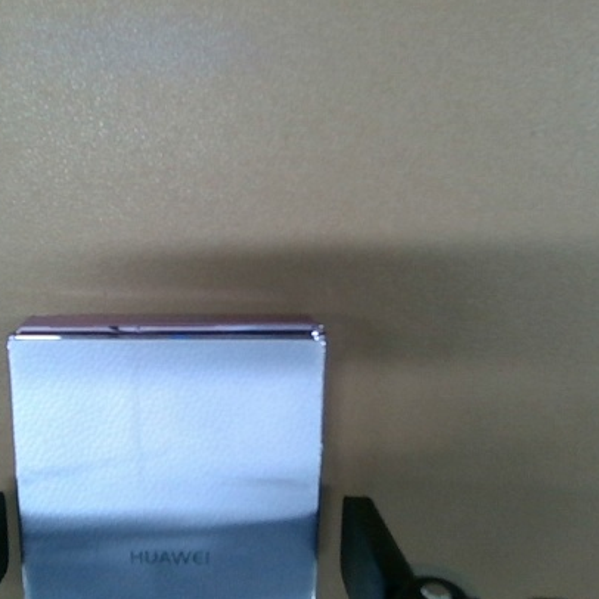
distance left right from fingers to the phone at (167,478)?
0.1 cm to the left or so.

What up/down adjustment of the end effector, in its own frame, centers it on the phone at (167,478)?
Shift 2.3 cm up to line up.

